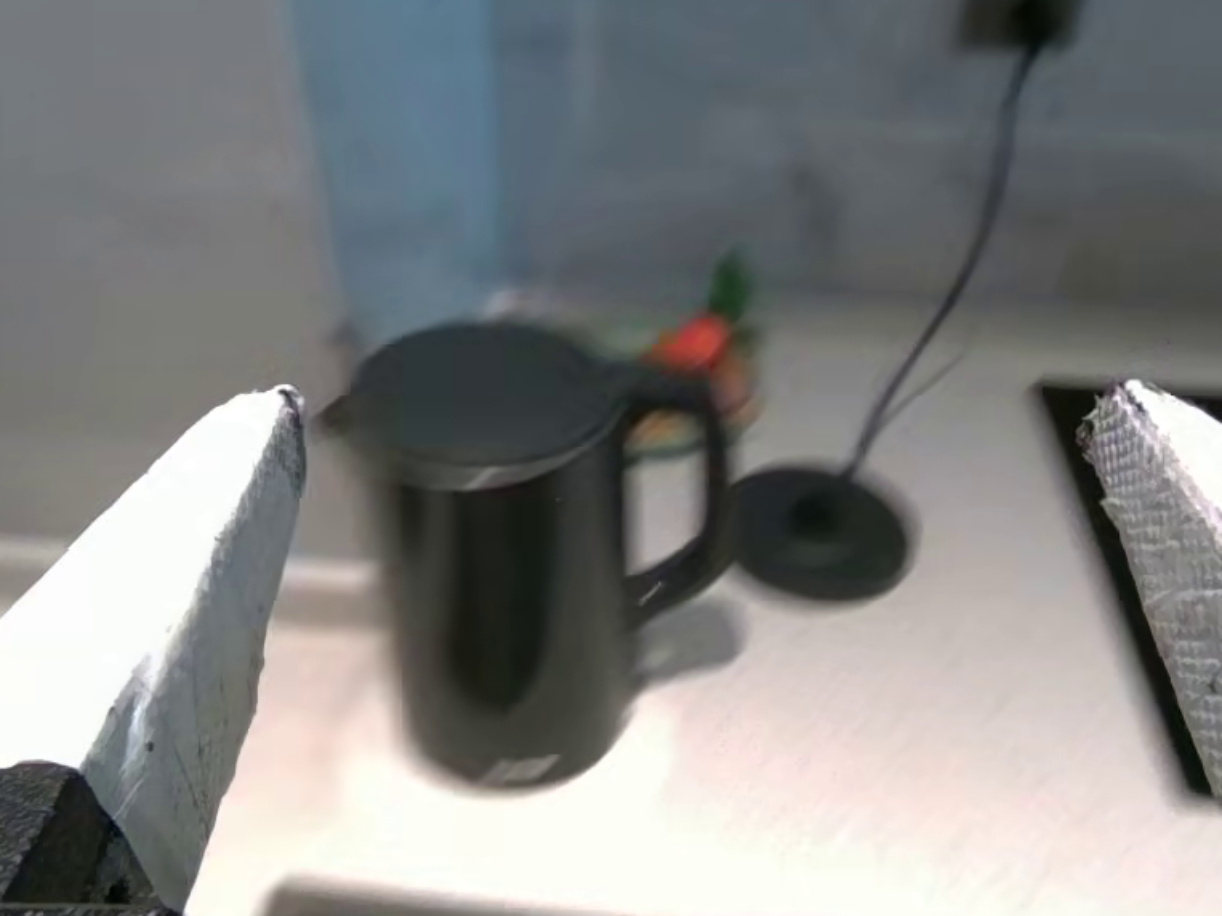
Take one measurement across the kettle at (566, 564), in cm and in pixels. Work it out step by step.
Actual span ≈ 24.2 cm
Opposite edges: (497, 320), (615, 738)
Apparent span = √((615 − 497)² + (738 − 320)²) = 434 px
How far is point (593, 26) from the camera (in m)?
0.84
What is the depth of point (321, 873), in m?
0.53
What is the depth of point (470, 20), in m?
0.78
